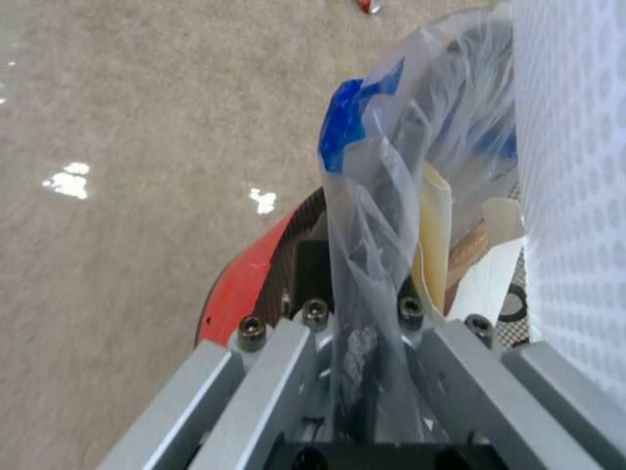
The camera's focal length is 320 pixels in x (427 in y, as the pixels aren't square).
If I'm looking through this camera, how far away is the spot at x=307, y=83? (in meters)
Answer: approx. 0.634 m
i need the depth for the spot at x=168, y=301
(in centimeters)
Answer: approx. 42.3 cm
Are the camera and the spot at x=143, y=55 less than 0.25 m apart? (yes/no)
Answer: no
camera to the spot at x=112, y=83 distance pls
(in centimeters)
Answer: approx. 47.9 cm
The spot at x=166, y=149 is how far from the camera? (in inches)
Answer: approx. 19.0 in
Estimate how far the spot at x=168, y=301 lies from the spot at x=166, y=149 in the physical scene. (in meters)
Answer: approx. 0.176 m
